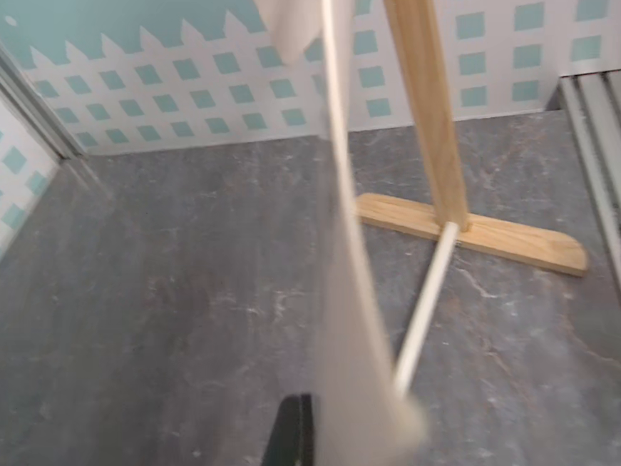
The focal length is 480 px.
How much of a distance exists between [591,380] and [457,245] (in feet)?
0.47

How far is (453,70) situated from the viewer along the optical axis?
0.55 metres

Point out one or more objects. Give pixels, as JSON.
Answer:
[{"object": "held postcard", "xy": [349, 303]}]

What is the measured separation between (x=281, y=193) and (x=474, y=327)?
255mm

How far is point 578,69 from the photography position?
526 mm

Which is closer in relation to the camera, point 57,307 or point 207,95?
point 57,307

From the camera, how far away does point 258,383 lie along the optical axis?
44.7cm

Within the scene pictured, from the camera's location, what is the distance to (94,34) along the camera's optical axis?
1.925 feet

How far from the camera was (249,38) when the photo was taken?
0.56m

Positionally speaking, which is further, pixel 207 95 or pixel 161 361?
pixel 207 95

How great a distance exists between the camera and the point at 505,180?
488 millimetres

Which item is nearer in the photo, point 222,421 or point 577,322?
point 577,322

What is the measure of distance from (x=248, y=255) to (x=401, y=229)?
166 mm

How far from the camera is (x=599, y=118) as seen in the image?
1.622 ft

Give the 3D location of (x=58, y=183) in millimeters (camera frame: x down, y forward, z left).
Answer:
(-73, 702, 371)

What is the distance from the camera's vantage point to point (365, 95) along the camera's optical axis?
0.60 meters

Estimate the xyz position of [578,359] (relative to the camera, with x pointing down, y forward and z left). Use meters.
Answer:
(0.087, 0.384, -0.205)

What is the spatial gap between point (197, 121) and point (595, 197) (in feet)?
1.66
